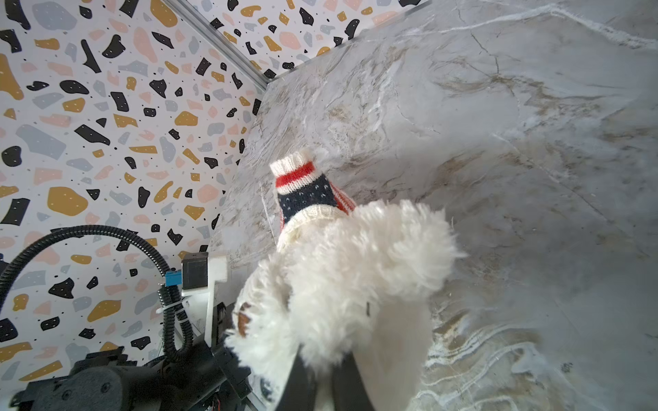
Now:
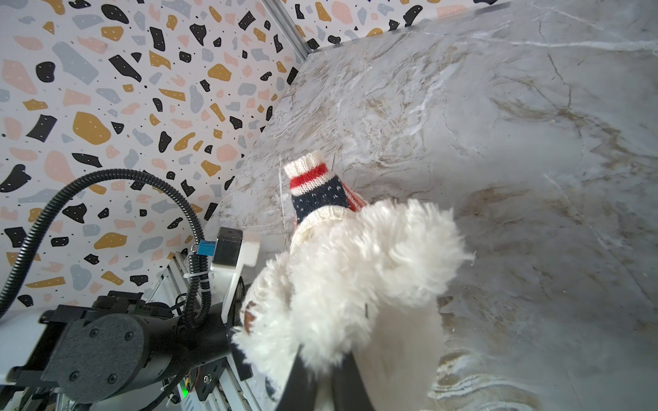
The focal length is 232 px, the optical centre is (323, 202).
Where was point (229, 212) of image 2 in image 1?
[220, 249]
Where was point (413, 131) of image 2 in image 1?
[375, 127]
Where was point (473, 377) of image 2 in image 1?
[477, 332]
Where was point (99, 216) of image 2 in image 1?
[88, 287]
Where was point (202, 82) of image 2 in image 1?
[170, 132]
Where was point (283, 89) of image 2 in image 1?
[250, 120]
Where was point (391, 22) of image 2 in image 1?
[335, 38]
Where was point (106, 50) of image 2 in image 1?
[71, 123]
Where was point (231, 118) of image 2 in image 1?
[206, 159]
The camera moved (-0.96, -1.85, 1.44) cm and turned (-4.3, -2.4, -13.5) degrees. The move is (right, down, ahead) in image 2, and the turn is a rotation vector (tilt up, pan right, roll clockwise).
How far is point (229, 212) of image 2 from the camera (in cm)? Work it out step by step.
In image 1: (220, 249)
Lens distortion: small
With the camera's turn undone = (220, 249) rotated by (4.3, 2.4, 13.5) degrees = (226, 207)
Disparity in y = 207 − 212 = -5 px, too small to triangulate
Estimated depth ≈ 61.5 cm
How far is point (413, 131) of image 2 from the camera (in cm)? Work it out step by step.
In image 1: (375, 127)
Lens distortion: small
With the camera's turn undone = (375, 127) rotated by (4.3, 2.4, 13.5) degrees = (406, 122)
Disparity in y = 122 − 131 = -9 px, too small to triangulate
Estimated depth ≈ 38.4 cm
